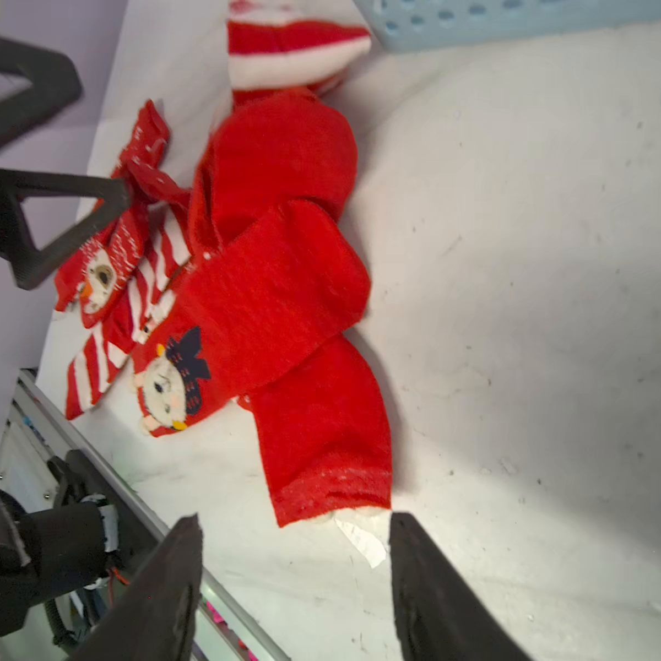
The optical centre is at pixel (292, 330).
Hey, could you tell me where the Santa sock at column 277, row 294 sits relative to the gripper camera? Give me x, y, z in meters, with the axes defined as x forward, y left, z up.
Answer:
(0.218, 0.008, 0.016)
